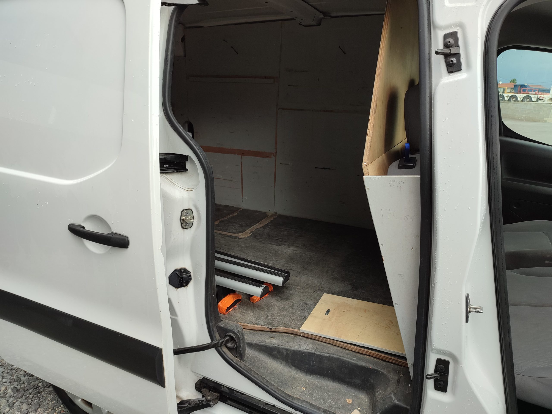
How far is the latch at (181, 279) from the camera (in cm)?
127.5
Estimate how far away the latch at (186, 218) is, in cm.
123.1
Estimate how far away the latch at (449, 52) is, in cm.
85.0
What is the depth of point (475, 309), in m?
0.850
